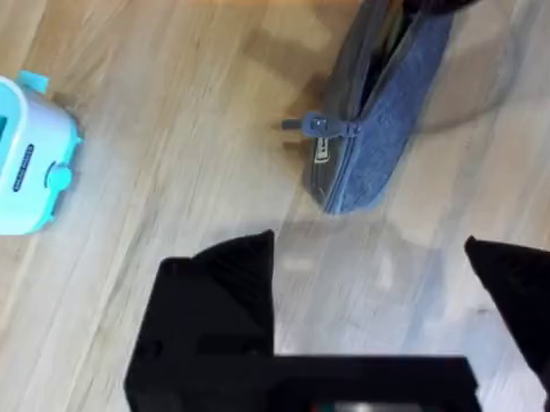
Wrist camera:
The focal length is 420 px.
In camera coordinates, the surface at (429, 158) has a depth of 400 millimetres.
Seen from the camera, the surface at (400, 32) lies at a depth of 330 millimetres.
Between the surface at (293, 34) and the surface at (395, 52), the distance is 139 millimetres.
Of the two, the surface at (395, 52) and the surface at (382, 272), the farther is the surface at (382, 272).
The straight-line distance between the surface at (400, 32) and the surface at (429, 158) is 125 millimetres.
